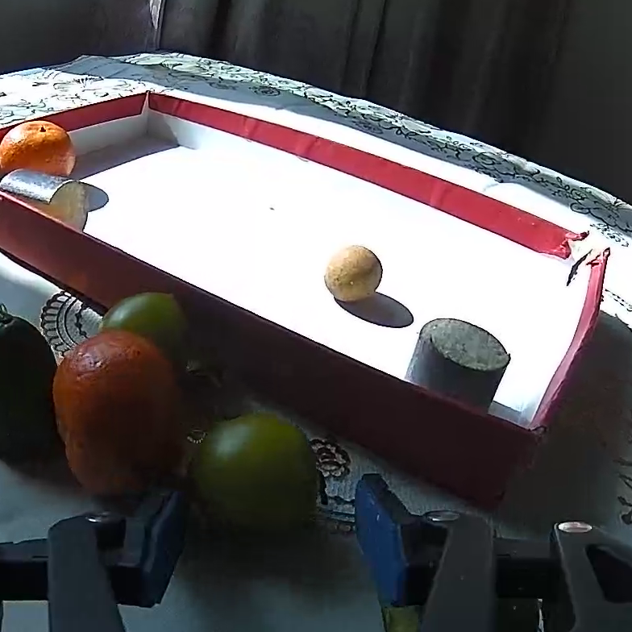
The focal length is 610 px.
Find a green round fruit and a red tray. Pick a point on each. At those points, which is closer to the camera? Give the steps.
Green round fruit: at (252, 467), depth ≈ 14.8 cm
Red tray: at (449, 445), depth ≈ 18.0 cm
Comparison: 14.8 < 18.0
Answer: green round fruit
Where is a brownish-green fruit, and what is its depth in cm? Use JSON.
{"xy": [15, 364], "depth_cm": 16.6}
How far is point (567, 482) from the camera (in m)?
0.20
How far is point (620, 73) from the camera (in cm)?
98.2
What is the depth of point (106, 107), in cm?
37.4
